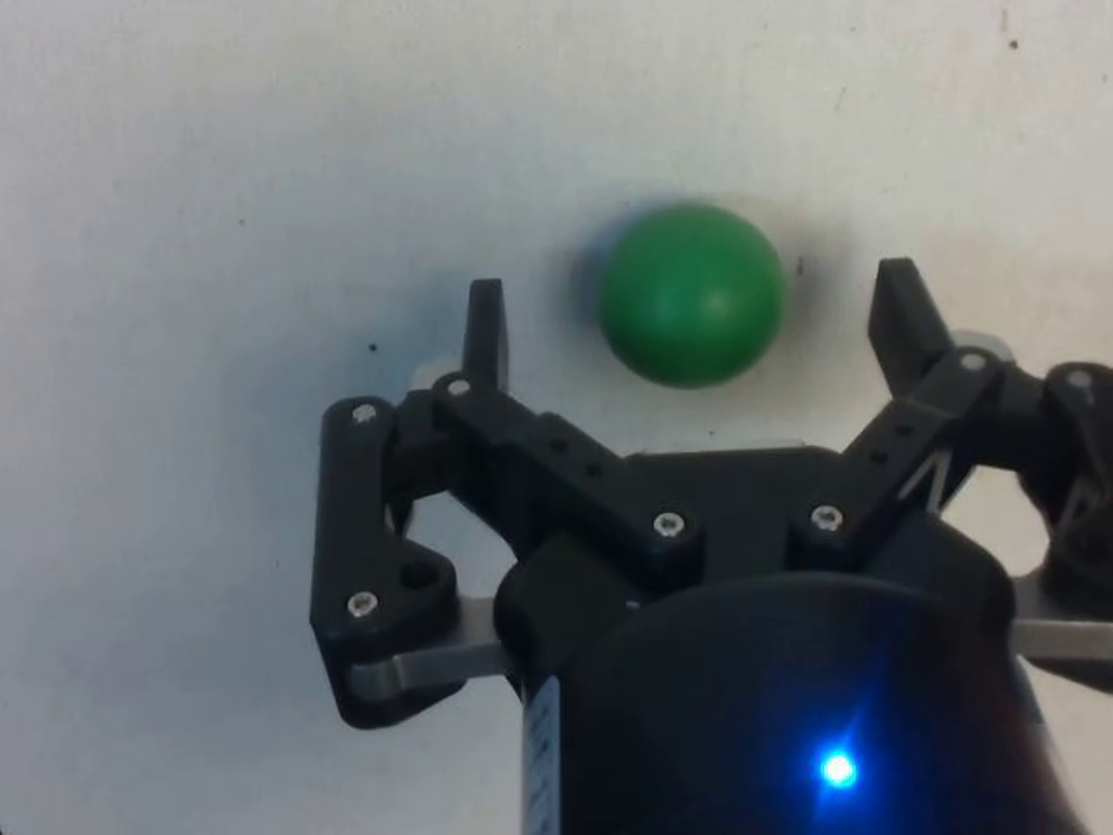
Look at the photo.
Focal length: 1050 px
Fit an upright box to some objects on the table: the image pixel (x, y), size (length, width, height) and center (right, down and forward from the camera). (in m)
green ball: [693, 296], [0.041, 0.033, 0.041], [0.031, -0.033, 0.247] m

